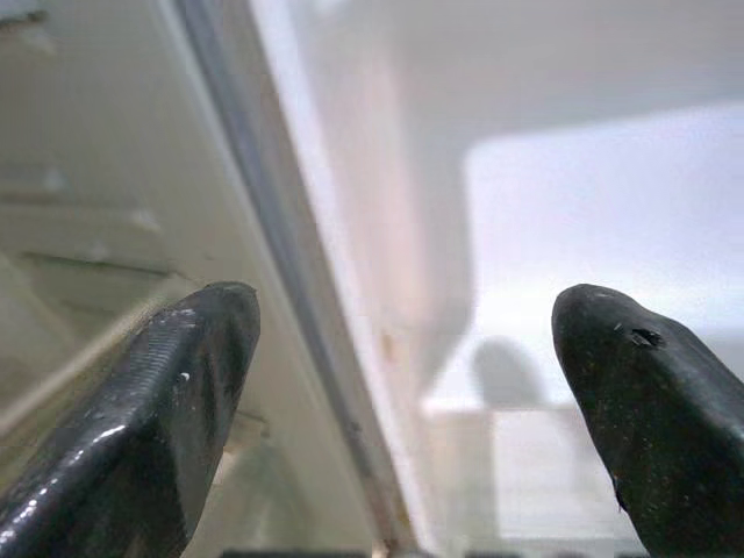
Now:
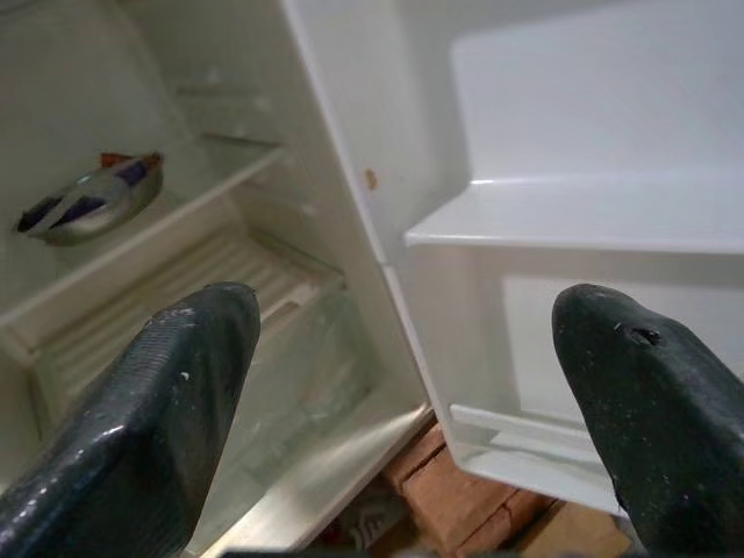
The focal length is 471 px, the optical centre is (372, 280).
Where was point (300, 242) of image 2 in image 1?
hidden
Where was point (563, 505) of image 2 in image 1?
out of view
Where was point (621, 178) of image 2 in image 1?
hidden
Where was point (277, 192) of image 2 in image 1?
hidden
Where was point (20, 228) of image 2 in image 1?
out of view
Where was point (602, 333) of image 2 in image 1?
on the gripper
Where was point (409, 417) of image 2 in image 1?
out of view
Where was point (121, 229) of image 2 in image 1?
out of view
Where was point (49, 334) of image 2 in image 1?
out of view
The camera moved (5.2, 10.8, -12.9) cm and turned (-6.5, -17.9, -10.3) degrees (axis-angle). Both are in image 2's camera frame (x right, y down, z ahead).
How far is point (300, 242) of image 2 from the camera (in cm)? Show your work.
Match in image 1: hidden, so can't triangulate
Estimated depth ~ 62.7 cm
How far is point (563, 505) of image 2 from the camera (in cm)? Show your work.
Match in image 1: out of view, so can't triangulate
Estimated depth ~ 68.8 cm
